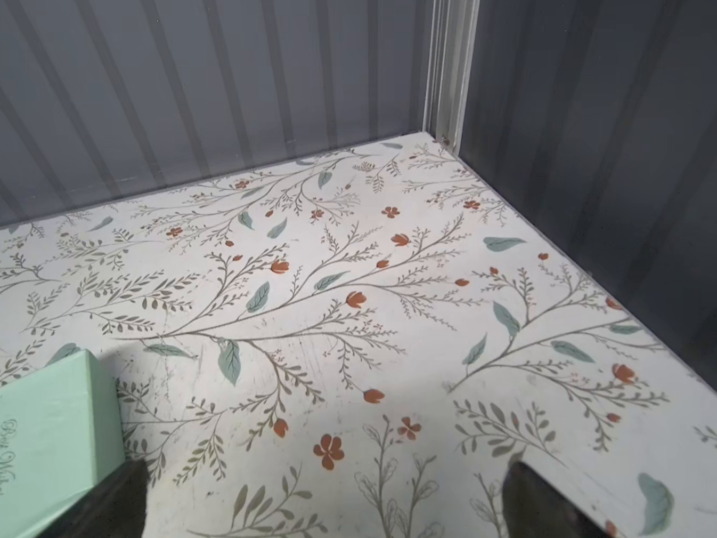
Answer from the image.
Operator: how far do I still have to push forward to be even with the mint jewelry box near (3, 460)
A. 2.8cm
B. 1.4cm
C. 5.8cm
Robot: C
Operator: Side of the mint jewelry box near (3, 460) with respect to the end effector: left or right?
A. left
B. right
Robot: A
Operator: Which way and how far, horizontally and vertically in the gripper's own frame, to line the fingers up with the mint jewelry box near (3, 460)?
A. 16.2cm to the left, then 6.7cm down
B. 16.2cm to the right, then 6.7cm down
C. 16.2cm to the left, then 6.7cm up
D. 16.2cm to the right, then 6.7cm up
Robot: A
